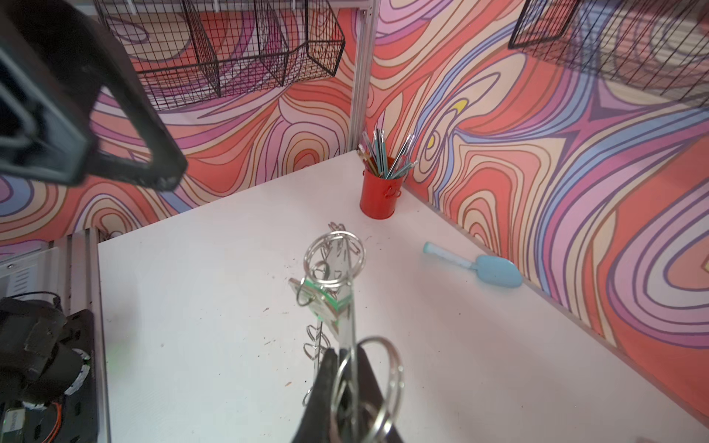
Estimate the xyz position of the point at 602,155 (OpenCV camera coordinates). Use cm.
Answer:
(42.4, -9.9, 39.9)

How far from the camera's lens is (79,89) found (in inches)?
4.33

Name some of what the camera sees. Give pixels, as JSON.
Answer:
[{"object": "green tag", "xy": [326, 303]}]

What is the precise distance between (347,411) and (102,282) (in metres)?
0.596

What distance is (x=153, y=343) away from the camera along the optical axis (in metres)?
0.401

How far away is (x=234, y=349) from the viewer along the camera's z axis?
15.88 inches

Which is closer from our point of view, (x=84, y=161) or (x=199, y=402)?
(x=84, y=161)

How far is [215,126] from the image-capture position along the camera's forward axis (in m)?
0.586

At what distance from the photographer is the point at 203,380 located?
37.1 centimetres

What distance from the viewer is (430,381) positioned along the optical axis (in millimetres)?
390

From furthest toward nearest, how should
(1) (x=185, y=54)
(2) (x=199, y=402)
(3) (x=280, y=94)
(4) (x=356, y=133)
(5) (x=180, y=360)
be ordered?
1. (4) (x=356, y=133)
2. (3) (x=280, y=94)
3. (1) (x=185, y=54)
4. (5) (x=180, y=360)
5. (2) (x=199, y=402)

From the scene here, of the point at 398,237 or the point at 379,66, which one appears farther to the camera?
the point at 379,66

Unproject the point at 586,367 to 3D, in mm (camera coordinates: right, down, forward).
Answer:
(418, 232, 418)

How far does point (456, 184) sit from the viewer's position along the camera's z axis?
62.4 centimetres

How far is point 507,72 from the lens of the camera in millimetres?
464

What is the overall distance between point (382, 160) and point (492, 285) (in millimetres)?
349

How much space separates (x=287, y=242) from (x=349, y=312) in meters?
0.496

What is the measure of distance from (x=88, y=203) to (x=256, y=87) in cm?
42.8
